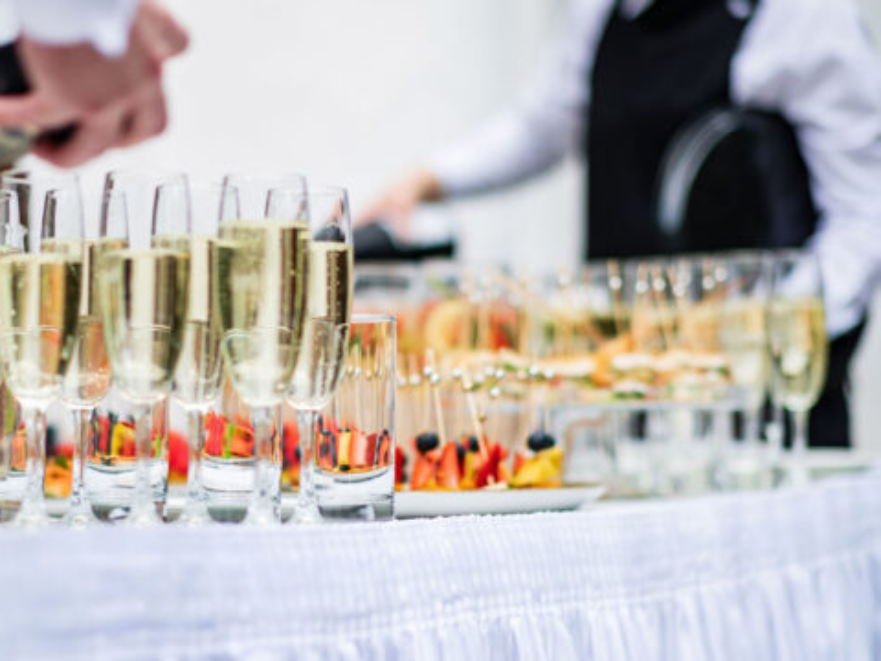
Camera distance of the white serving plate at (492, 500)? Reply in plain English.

Maybe 1.4 m.

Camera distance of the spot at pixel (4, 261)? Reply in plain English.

Maybe 1.2 m.

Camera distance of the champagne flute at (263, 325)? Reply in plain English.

Maybe 1.2 m.

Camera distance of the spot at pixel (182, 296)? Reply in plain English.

Maybe 1.2 m.

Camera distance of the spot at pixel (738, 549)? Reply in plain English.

Maybe 1.6 m.

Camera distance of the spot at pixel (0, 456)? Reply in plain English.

Maybe 1.3 m.

